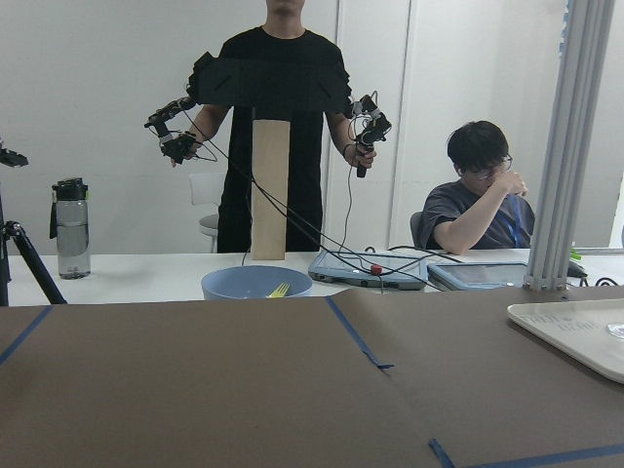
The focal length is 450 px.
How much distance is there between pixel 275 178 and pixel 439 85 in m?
1.84

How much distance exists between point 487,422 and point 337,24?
2495 mm

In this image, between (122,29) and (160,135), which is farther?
(122,29)

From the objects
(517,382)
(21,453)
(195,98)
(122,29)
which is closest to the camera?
(21,453)

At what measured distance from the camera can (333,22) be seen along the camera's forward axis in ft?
8.22

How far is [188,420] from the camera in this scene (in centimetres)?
39.7

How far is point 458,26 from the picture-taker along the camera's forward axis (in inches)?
104.53

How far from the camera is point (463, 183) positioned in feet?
5.41

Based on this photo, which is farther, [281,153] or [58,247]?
[281,153]

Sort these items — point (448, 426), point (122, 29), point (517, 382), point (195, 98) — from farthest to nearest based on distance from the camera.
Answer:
point (122, 29) → point (195, 98) → point (517, 382) → point (448, 426)

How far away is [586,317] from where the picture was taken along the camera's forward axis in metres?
0.68

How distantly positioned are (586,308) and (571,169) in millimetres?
226

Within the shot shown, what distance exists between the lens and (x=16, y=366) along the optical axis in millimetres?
471

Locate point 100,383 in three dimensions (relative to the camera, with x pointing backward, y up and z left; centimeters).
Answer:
(-44.8, -14.5, 20.9)

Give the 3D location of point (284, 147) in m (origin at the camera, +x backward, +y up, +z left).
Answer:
(-1.243, 0.244, 0.078)

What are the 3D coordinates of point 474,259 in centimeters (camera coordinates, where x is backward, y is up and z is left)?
(-141.9, -7.2, -50.6)

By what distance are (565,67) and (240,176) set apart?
961 mm

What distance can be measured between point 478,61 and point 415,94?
439mm

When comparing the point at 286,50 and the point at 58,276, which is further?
the point at 286,50

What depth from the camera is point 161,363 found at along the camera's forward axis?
0.49 meters

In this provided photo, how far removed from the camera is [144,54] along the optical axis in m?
2.35

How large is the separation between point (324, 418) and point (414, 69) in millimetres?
2588

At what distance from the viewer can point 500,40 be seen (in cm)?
272.5
